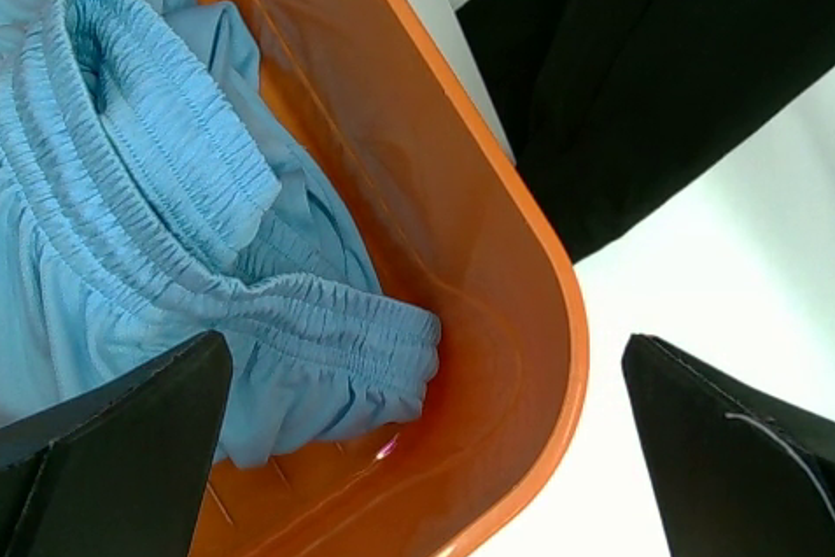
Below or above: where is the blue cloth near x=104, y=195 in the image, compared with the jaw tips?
above
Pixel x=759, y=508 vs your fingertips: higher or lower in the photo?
lower
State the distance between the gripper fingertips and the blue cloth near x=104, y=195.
0.178m
